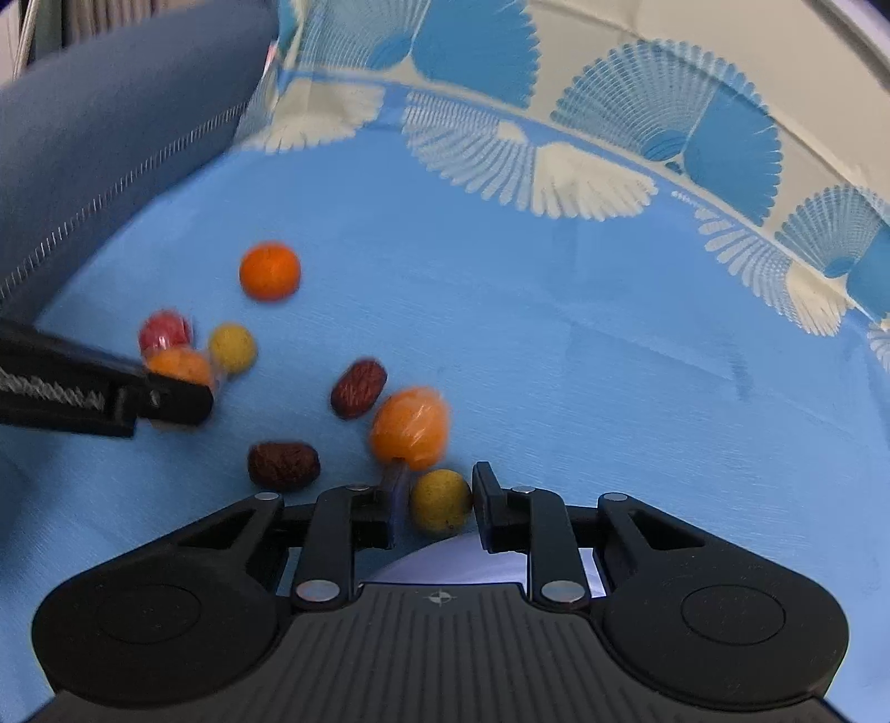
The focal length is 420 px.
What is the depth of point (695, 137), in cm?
32.6
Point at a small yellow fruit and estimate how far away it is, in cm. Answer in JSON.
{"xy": [233, 347], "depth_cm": 19.0}
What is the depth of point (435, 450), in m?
0.175
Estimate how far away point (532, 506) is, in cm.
9.0
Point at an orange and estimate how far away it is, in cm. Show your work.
Location: (412, 422)
Opposite edges: (374, 418), (448, 434)
Size in the image = sqrt((448 - 374)**2 + (434 - 418)**2) = 76 px
Actual size ~ 3.3 cm
Depth = focal length * actual size / size in the image = 420 * 3.3 / 76 = 18.2 cm
